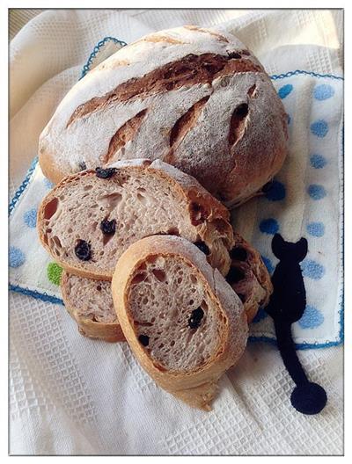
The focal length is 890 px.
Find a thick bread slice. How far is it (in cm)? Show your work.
Position in the image: (130, 216)
Opposite edges: (39, 221), (227, 211)
Size in the image = √((227 − 39)² + (221 − 211)²) = 188 px
Physical size ≈ 12.4 cm
Distance from the camera = focal length × physical size ÷ size in the image = 890 × 12.4 ÷ 188 = 58.7 cm
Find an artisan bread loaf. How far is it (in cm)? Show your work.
Position in the image: (174, 113)
Opposite edges: (55, 113), (283, 113)
Size in the image = 283 − 55 = 228 px
Physical size ≈ 15.9 cm
Distance from the camera = focal length × physical size ÷ size in the image = 890 × 15.9 ÷ 228 = 62.1 cm
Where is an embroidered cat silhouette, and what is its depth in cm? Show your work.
Position in the image: (288, 315)
Opposite edges: (279, 234), (304, 413)
Size in the image = √((304 − 279)² + (413 − 234)²) = 181 px
Physical size ≈ 12.3 cm
Distance from the camera = focal length × physical size ÷ size in the image = 890 × 12.3 ÷ 181 = 60.5 cm
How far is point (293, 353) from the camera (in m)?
0.59
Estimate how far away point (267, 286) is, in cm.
59.5
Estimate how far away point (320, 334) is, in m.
0.59
